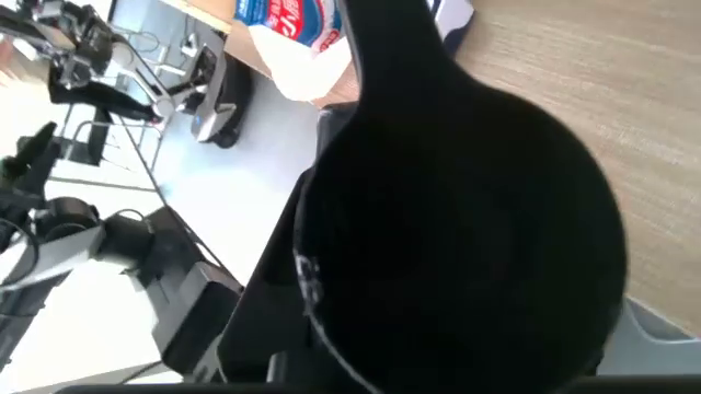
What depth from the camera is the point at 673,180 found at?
30.4 centimetres

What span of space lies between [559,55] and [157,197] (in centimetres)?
314.8

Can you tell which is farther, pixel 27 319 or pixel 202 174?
pixel 202 174

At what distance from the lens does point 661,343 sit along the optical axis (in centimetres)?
84.8

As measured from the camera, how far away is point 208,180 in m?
2.400

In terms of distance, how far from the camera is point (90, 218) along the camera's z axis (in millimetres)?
556

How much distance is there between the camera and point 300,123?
5.996 ft

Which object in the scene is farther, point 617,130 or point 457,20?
point 457,20

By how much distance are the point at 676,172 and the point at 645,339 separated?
80.7 centimetres

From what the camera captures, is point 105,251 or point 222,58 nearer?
point 105,251

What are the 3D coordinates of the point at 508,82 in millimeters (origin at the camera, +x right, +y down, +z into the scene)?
(180, -130, 407)

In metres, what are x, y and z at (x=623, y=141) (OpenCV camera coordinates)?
(0.253, -0.050, 0.329)

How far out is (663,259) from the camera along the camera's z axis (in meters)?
0.302

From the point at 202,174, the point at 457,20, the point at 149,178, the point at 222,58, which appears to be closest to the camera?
the point at 457,20

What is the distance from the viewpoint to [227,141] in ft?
7.220

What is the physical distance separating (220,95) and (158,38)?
1.579 meters

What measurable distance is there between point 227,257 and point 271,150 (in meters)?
0.699

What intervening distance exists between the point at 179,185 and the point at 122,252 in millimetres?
2323

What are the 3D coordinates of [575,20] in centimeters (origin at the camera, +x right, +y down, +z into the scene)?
(23.3, -18.3, 36.9)

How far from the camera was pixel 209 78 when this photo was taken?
2118mm

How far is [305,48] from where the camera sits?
59.4 centimetres

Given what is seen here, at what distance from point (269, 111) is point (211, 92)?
38.0 cm

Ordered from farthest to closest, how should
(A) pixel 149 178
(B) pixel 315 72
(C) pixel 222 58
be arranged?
(A) pixel 149 178
(C) pixel 222 58
(B) pixel 315 72
